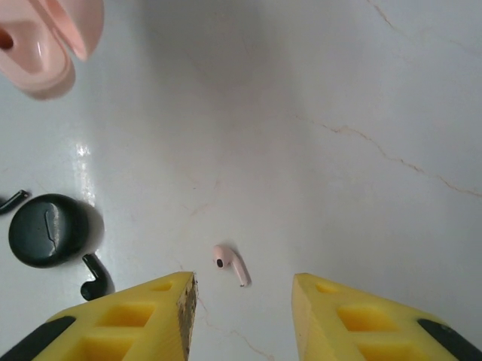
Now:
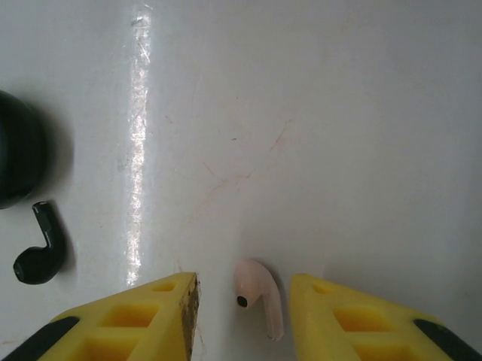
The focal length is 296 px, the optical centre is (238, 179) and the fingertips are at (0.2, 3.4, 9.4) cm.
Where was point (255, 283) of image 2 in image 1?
[225, 255]
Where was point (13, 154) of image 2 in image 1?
[73, 225]
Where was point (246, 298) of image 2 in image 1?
[222, 260]
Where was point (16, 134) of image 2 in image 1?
[74, 214]
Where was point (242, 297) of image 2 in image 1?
[220, 259]
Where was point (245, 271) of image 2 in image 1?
[218, 248]
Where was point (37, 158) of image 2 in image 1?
[84, 226]
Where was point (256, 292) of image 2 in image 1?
[226, 259]
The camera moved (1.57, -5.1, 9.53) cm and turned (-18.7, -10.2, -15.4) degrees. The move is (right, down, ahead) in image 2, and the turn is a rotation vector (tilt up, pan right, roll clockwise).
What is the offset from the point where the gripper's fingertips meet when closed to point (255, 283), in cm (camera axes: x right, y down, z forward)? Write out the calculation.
Match in image 1: (225, 255)
Lens distortion: small
With the camera's turn undone = (225, 255) rotated by (18.7, 10.2, 15.4) degrees = (271, 159)
Shift in y = 159 − 283 = -124 px
Pixels from centre = 159 − 179 = -20 px
Depth = (focal length × move down − pixels from centre × move ahead) ÷ shift = (296 × (-5.1) − (-20) × 9.53) ÷ (-124) = (-1509.6 − (-190.6)) ÷ (-124) = -1319 ÷ (-124) = 10.6 cm
Right of the camera = (x − centre x) × depth ÷ focal length = (255 − 238) × 10.6 ÷ 296 = 0.6 cm
Down from the camera = (y − centre y) × depth ÷ focal length = (283 − 179) × 10.6 ÷ 296 = 3.7 cm
Offset = (right, down, depth) − fingertips = (0.6, 3.7, 10.6) − (0.2, 3.4, 9.4) = (0.4, 0.3, 1.2) cm
Between the fingers? maybe
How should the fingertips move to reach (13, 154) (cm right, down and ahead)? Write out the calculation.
Match in image 1: (73, 225)
Lens distortion: small
With the camera's turn undone = (73, 225) rotated by (18.7, 10.2, 15.4) degrees = (140, 92)
Shift in x = 140 − 13 = 127 px
Pixels from centre = 140 − 238 = -98 px
Depth = (focal length × move right − pixels from centre × move ahead) ÷ shift = (296 × 1.57 − (-98) × 9.53) ÷ 127 = (464.72 − (-933.94)) ÷ 127 = 1398.66 ÷ 127 = 11.0 cm
Right of the camera = (x − centre x) × depth ÷ focal length = (13 − 238) × 11.0 ÷ 296 = -8.4 cm
Down from the camera = (y − centre y) × depth ÷ focal length = (154 − 179) × 11.0 ÷ 296 = -0.9 cm
Offset = (right, down, depth) − fingertips = (-8.4, -0.9, 11.0) − (0.2, 3.4, 9.4) = (-8.6, -4.3, 1.6) cm
Between the fingers? no
